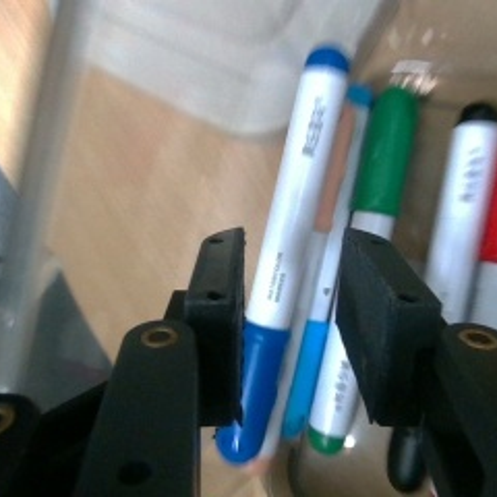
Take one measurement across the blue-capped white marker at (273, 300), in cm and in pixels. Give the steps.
Real size ≈ 13.7 cm
Edge pixels: (235, 463), (333, 48)
Size in pixels = √((333 - 235)² + (463 - 48)²) = 426 px
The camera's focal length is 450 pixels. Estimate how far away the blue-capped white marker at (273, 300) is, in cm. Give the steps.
Distance from the camera = focal length × real size / size in pixels = 450 × 13.7 / 426 = 14.5 cm
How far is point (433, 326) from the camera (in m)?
0.074
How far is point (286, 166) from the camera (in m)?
0.143
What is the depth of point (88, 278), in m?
0.230
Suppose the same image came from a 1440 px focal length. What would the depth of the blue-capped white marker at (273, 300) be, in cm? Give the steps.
Distance from the camera = focal length × real size / size in pixels = 1440 × 13.7 / 426 = 46.3 cm
